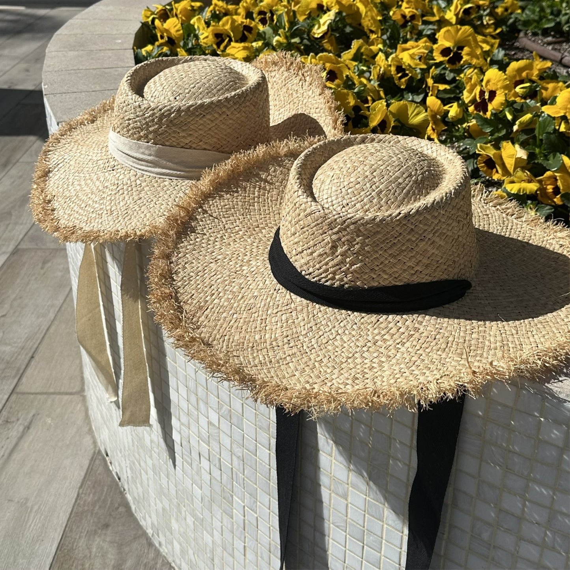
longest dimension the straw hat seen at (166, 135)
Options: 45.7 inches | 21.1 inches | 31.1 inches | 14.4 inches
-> 14.4 inches
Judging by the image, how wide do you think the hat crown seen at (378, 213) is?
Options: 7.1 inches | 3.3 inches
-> 7.1 inches
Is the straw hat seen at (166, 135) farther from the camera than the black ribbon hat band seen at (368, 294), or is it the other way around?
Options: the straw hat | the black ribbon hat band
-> the straw hat
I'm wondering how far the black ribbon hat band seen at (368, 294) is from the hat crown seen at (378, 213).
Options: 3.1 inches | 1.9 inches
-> 3.1 inches
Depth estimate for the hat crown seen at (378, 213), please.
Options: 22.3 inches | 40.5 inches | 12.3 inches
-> 40.5 inches
